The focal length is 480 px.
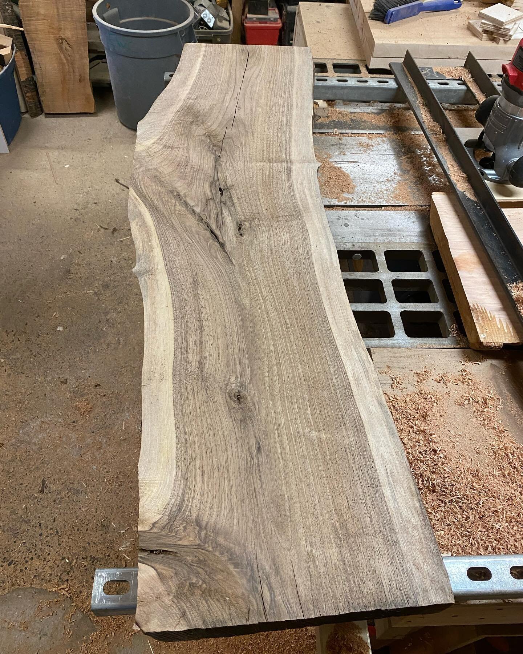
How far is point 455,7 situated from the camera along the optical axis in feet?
6.14

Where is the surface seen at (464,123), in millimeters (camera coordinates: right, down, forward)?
(637, -638, 1493)

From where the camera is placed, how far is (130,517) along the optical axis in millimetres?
1699

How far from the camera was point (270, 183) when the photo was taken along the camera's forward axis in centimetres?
118

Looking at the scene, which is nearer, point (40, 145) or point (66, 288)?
point (66, 288)

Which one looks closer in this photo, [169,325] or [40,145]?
[169,325]

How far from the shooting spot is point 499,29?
1693mm

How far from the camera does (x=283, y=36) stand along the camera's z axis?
137 inches

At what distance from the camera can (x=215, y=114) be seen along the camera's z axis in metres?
1.38

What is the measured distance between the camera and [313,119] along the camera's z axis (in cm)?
146

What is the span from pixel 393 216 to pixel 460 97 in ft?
2.10

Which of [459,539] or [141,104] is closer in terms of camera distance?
[459,539]

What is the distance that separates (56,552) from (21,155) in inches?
93.7

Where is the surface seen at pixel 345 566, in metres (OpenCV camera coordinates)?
(0.11, 0.31, 0.62)

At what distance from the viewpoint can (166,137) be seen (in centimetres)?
129

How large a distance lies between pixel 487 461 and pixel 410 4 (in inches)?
67.9

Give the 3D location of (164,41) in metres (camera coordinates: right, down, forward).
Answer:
(-0.54, -1.60, 2.66)

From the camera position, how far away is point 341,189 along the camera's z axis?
130cm

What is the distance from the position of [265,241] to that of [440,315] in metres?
0.42

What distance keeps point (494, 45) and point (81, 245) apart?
2055mm

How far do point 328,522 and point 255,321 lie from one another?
0.38 metres

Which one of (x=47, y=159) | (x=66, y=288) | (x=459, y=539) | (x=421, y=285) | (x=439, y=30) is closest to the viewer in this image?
(x=459, y=539)

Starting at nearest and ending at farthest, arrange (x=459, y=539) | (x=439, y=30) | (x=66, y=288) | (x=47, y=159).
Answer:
(x=459, y=539)
(x=439, y=30)
(x=66, y=288)
(x=47, y=159)
